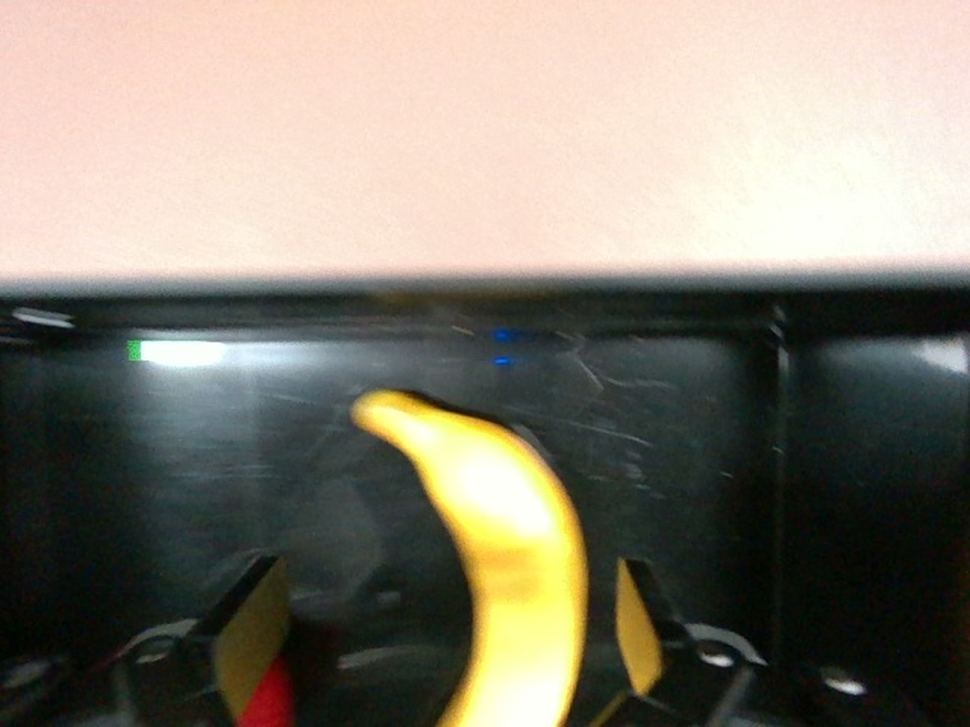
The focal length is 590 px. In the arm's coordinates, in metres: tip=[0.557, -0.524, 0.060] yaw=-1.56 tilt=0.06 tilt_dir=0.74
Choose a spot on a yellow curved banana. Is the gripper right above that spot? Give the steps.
Yellow curved banana: at (503, 506)
Spot straight below the gripper: (464, 549)
Gap right in the picture: about 0.013 m
Gap up in the picture: about 0.015 m
Picture right, in the arm's axes = (cos(yaw), sin(yaw)) = (cos(-1.56), sin(-1.56)) = (0.011, -1.000)
Picture up, in the arm's axes = (-sin(yaw), cos(yaw)) = (1.000, 0.011)
Move = gap right * picture right + gap up * picture up = 0.013 * (0.011, -1.000) + 0.015 * (1.000, 0.011) = (0.015, -0.013) m
Goal = tip + move = (0.557, -0.524) + (0.015, -0.013) = (0.572, -0.537) m
Distance to move = sqrt(0.015^2 + (-0.013)^2) = 0.01985 m
Lined up (within 0.02 m)? 0.01985 < 0.02, so yes
